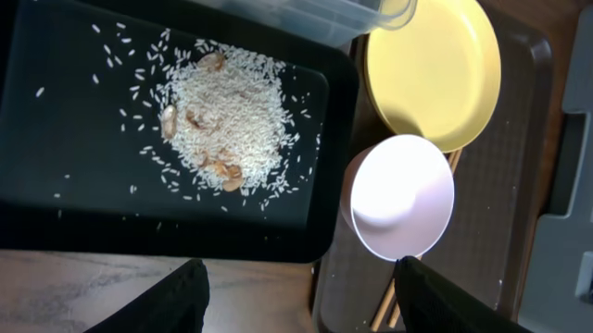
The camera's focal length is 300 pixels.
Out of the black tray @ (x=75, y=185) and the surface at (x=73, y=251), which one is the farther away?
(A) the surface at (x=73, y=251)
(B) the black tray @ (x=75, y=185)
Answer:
B
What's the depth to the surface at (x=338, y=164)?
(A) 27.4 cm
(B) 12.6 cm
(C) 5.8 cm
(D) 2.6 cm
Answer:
A
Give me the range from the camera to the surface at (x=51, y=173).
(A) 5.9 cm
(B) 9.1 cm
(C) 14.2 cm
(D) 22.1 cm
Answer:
D
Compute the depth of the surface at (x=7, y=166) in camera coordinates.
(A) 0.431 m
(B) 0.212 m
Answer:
B
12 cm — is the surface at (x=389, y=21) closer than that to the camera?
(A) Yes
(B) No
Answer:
B
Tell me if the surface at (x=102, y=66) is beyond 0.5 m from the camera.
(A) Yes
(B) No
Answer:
B
